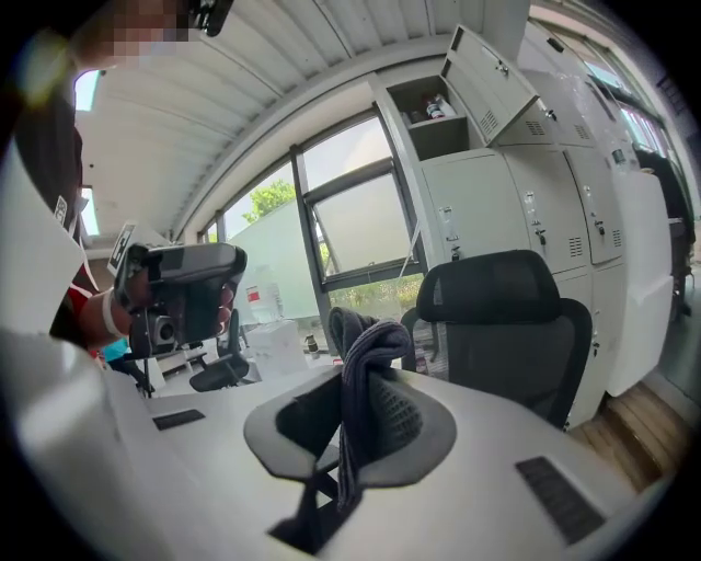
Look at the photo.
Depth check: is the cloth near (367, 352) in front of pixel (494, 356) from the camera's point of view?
Yep
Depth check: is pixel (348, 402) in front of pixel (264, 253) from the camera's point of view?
Yep
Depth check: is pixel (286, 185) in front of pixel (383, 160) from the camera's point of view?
Nope
